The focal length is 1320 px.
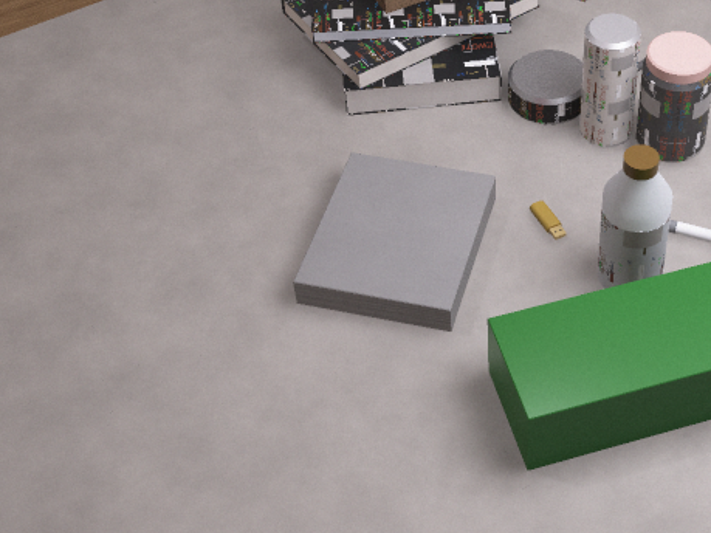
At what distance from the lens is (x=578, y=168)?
4.240 feet

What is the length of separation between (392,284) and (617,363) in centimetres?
22.7

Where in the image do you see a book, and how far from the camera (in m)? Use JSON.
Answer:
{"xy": [431, 17], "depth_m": 1.354}

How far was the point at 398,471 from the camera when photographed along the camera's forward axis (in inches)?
42.65

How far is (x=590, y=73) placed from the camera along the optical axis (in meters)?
1.243

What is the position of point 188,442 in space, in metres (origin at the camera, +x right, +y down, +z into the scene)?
(-0.137, 0.145, 1.122)

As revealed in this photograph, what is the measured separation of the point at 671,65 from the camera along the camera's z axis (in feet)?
3.951

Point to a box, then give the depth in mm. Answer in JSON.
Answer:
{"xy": [397, 242], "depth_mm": 1206}

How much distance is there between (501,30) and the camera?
1.349 m

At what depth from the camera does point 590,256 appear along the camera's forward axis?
121.6 cm

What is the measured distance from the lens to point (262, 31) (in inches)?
57.95

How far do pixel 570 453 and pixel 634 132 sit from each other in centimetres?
39.6

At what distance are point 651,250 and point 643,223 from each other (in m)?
0.038

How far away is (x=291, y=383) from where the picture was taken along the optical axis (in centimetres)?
115.2

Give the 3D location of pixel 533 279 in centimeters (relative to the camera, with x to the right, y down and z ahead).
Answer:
(16.3, 1.2, 120.3)
